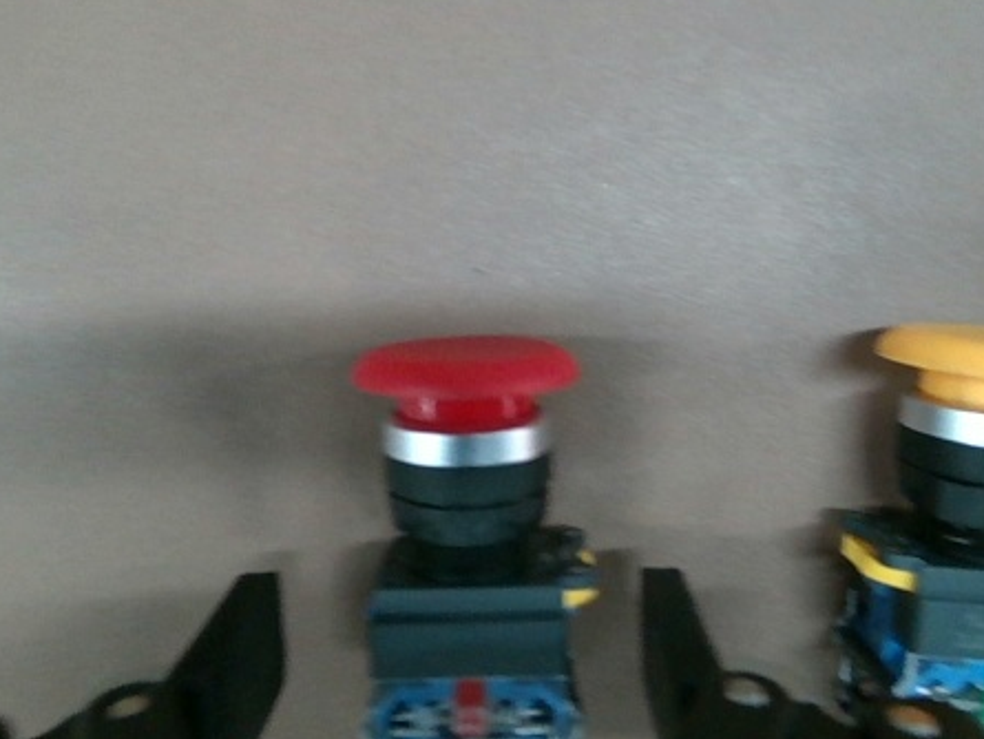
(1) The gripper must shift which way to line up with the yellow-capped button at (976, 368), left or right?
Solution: right
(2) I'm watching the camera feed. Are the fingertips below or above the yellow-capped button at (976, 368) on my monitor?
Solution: below
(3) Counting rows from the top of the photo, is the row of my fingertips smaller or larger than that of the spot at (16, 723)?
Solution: smaller
